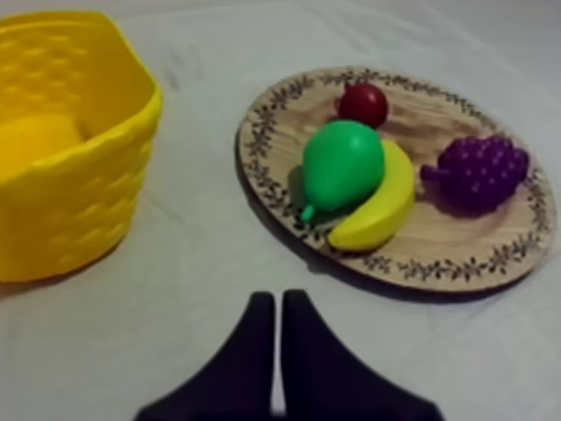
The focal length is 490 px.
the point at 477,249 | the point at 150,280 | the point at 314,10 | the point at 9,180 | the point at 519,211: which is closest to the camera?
the point at 9,180

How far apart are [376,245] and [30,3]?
54.2 cm

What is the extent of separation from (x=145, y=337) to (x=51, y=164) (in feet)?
0.42

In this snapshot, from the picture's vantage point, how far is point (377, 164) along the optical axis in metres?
0.38

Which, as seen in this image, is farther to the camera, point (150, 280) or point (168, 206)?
point (168, 206)

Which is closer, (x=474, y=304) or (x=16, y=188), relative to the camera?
(x=16, y=188)

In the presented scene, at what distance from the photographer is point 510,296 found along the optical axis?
361mm

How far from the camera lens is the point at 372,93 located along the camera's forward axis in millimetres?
461

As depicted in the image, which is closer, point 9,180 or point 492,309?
point 9,180

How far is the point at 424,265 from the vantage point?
14.25 inches

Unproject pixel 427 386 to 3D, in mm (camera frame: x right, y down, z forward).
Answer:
(99, 118, 299)

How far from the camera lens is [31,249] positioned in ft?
0.91

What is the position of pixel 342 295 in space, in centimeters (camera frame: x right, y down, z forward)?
(4.5, 6.2, 34.6)

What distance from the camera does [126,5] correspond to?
24.28 inches

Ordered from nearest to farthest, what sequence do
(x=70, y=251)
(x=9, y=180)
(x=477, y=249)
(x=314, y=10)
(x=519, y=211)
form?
(x=9, y=180), (x=70, y=251), (x=477, y=249), (x=519, y=211), (x=314, y=10)

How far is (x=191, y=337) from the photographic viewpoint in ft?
1.00

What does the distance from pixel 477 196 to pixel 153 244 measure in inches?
10.86

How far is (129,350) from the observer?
0.952 feet

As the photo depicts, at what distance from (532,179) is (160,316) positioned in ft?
1.29

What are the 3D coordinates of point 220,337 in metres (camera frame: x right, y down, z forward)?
(-0.039, 0.083, 0.307)

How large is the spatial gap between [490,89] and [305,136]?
319mm

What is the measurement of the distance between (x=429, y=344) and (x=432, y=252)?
0.08m

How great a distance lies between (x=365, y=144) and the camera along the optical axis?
0.37m
